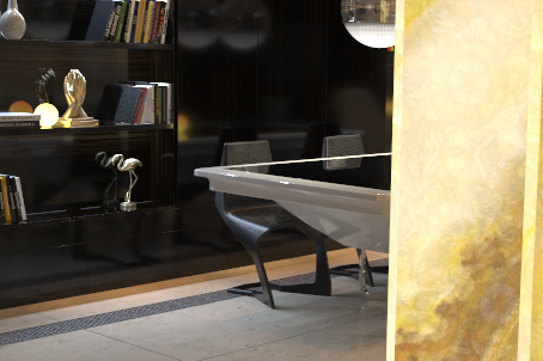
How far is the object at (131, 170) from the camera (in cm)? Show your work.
Endpoints: (131, 157), (123, 210)
Real span ≈ 32.0 cm
Span in the image = √((131 − 123)² + (210 − 157)²) = 54 px
Focal length ≈ 1060 px
Depth = focal length × real span ÷ span in the image = 1060 × 32.0 ÷ 54 = 628.1 cm
